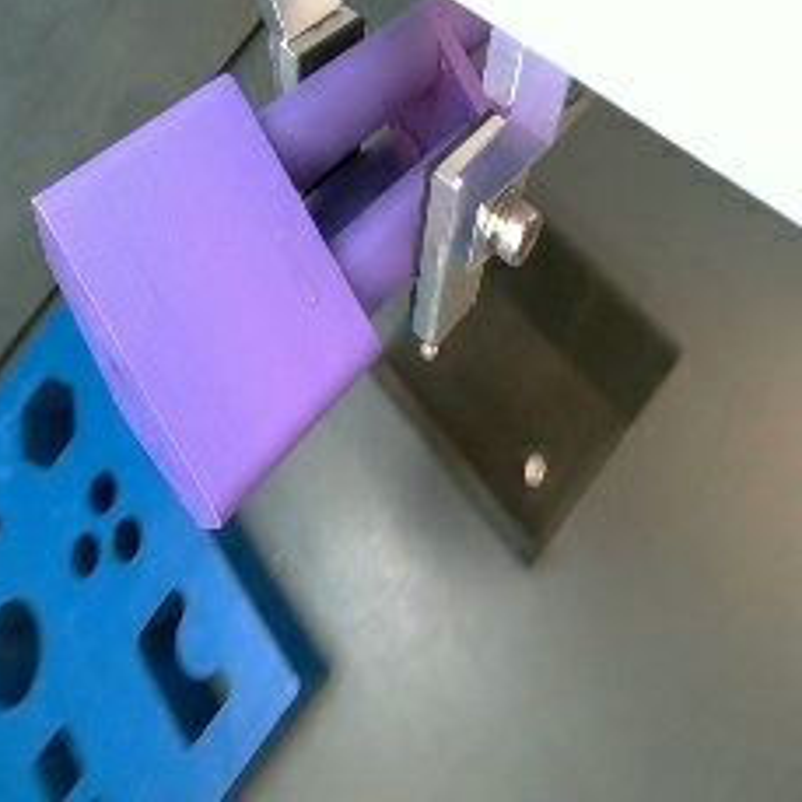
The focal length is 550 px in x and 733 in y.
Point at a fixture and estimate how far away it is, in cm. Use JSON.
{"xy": [555, 397], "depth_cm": 29.2}
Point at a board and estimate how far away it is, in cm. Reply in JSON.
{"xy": [61, 607], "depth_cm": 29.7}
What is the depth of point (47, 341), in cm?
33.9
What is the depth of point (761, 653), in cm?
25.1
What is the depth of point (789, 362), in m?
0.273
